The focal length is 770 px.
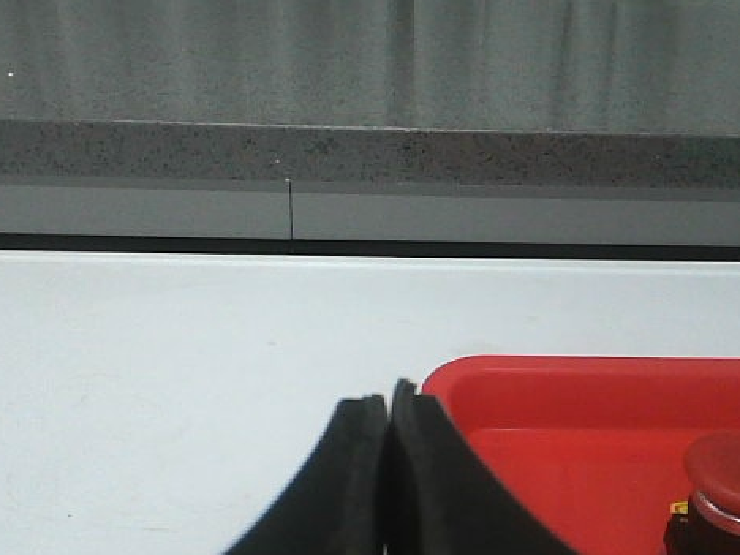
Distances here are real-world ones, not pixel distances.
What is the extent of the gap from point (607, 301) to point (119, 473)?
1.048 feet

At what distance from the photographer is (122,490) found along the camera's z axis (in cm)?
35.2

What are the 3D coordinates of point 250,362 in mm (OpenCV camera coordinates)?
(-68, 48, 442)

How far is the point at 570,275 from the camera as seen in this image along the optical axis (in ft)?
1.77

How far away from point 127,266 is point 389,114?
0.691 ft

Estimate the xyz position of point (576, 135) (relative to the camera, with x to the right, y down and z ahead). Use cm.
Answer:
(13.7, -9.4, 51.2)

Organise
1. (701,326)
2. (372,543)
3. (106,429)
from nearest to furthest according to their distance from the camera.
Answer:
(372,543) < (106,429) < (701,326)

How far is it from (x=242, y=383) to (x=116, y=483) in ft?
0.29

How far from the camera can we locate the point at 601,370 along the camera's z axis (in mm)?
387

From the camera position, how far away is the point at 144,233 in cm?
56.4

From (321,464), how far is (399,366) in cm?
34.5

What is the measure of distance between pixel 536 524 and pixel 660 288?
1.577 feet

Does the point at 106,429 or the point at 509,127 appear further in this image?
the point at 509,127

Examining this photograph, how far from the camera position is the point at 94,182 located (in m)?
0.54

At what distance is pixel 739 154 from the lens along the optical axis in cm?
51.5

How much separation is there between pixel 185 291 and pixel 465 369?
0.705 feet

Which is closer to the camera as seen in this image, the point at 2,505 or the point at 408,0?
the point at 2,505

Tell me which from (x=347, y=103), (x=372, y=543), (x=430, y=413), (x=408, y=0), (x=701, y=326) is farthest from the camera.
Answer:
(x=408, y=0)

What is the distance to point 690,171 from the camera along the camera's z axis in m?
0.52

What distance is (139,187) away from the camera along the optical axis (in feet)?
1.78

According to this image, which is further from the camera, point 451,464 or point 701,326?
point 701,326

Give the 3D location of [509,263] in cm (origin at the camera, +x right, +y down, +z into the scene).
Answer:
(10.1, -1.0, 55.6)

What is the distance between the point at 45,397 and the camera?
1.348ft
